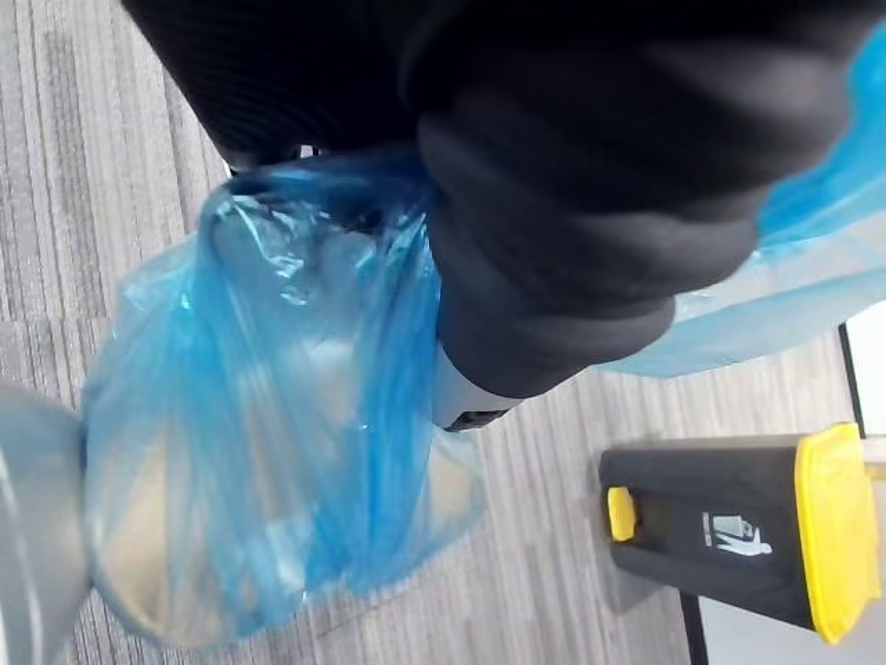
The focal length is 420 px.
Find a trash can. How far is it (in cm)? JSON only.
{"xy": [757, 525], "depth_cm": 77.3}
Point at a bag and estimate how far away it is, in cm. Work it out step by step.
Location: (219, 402)
Opposite edges: (88, 431), (431, 372)
Apparent span = sqrt((431 - 88)^2 + (431 - 372)^2) = 348 px
True span ≈ 9.4 cm
Depth = focal length * true span / apparent span = 420 * 9.4 / 348 = 11.3 cm
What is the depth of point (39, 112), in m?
0.480
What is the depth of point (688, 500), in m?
0.890
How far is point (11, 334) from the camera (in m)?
0.450
